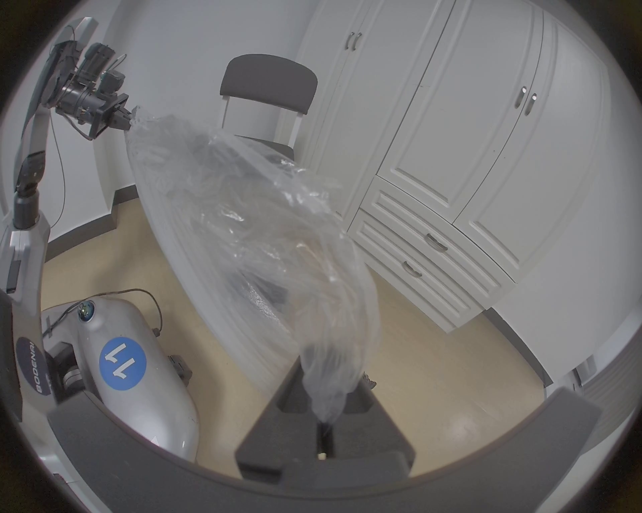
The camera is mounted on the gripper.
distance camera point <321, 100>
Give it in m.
That's 0.735 meters.

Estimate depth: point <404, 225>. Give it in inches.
29.1 inches.

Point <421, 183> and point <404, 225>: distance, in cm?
roughly 20.0 centimeters

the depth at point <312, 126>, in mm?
Close to 837 millimeters.

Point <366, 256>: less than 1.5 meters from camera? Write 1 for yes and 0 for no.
1

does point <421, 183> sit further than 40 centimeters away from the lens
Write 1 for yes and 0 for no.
1

